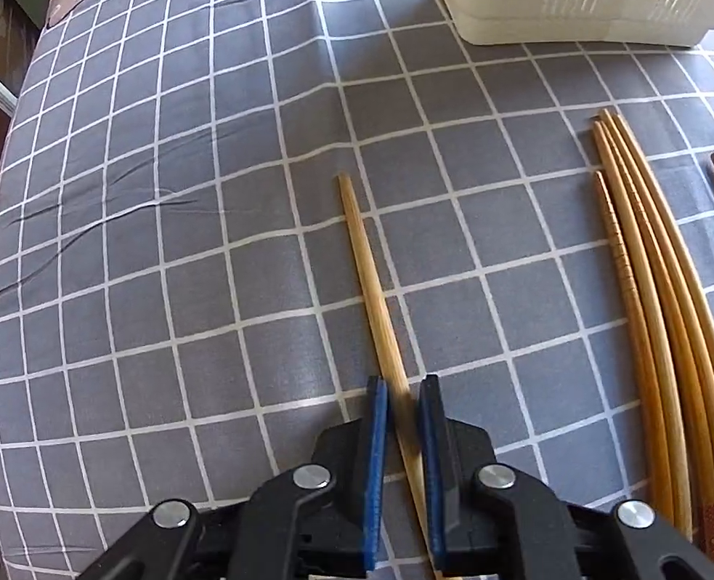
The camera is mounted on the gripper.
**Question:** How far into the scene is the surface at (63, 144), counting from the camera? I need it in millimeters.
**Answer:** 172 mm

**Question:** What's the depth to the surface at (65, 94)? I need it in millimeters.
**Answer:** 182 mm

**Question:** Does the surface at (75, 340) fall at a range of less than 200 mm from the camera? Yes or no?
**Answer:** yes

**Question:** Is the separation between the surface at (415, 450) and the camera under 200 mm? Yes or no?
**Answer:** yes

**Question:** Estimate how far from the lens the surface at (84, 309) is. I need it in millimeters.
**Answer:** 149 mm

